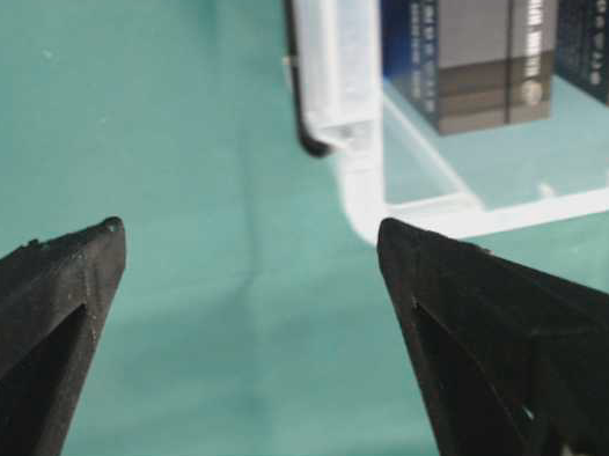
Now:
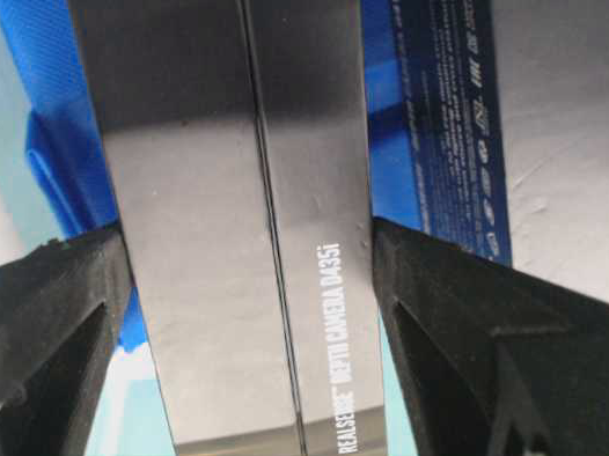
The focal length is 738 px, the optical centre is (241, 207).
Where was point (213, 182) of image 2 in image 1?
out of view
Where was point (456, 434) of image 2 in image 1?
on the gripper
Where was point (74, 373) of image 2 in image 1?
on the gripper
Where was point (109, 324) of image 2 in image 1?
moved
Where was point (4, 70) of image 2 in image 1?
out of view
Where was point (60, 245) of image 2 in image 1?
on the gripper
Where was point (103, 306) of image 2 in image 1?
on the gripper
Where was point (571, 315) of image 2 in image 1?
on the gripper
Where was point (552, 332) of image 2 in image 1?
on the gripper
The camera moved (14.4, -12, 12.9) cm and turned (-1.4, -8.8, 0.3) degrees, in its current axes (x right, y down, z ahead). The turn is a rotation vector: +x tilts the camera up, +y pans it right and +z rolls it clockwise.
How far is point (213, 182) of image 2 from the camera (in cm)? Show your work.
Same point in image 1: out of view, so can't triangulate
Depth by eye ≈ 14.2 cm
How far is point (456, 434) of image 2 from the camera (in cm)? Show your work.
Same point in image 1: it moves with the camera, so can't triangulate
Depth by eye ≈ 12.2 cm
